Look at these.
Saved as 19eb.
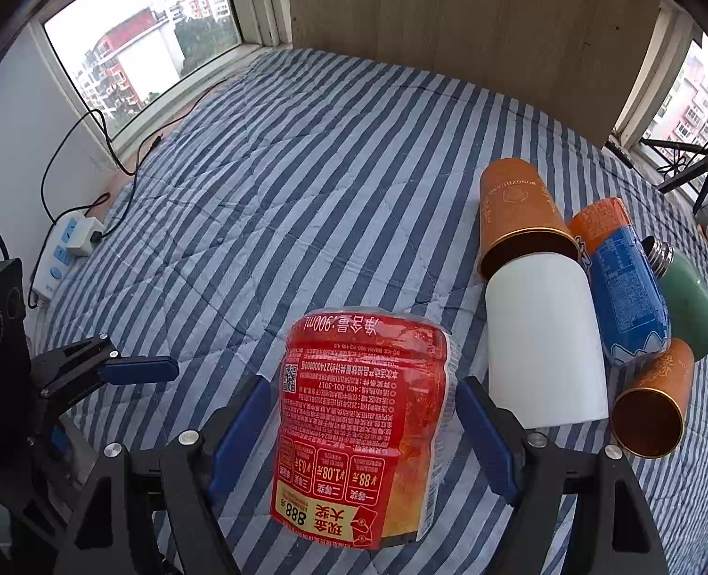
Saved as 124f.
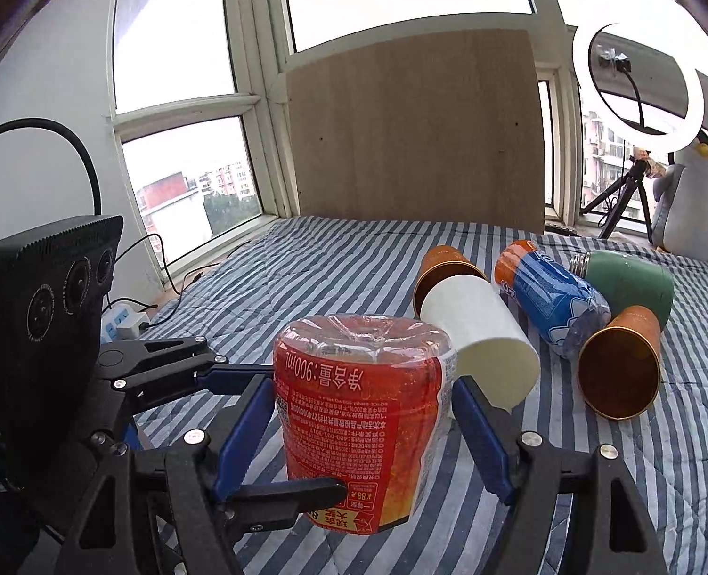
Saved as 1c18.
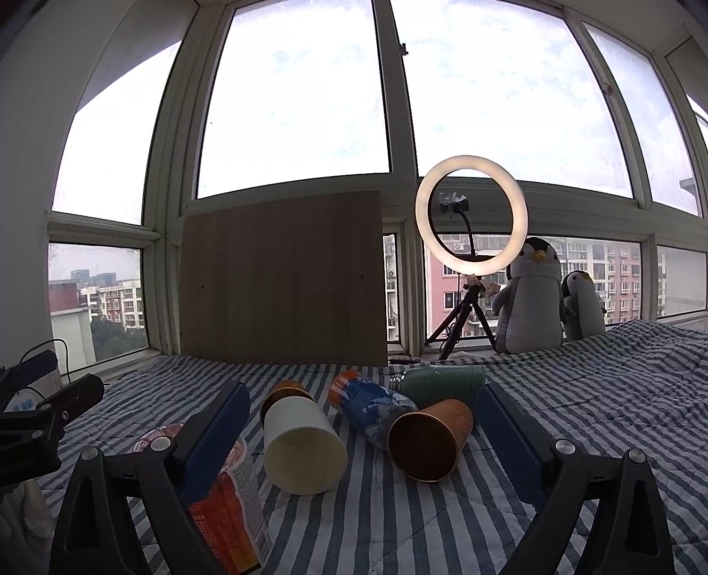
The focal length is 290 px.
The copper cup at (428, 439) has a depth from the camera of 26 cm.
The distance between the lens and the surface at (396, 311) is 74 cm.
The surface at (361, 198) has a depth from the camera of 66 cm.
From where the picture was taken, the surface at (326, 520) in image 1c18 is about 18 cm away.
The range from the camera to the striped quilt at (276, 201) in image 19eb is 24 cm.
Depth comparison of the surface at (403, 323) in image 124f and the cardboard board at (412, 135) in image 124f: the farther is the cardboard board at (412, 135) in image 124f.
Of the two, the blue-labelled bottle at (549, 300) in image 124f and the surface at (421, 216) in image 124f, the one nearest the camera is the blue-labelled bottle at (549, 300) in image 124f.
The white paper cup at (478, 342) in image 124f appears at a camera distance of 15 cm.
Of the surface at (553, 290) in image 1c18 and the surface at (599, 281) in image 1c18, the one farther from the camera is the surface at (599, 281) in image 1c18.
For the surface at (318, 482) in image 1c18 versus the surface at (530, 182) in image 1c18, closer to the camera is the surface at (318, 482) in image 1c18.
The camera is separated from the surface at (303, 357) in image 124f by 10 cm.
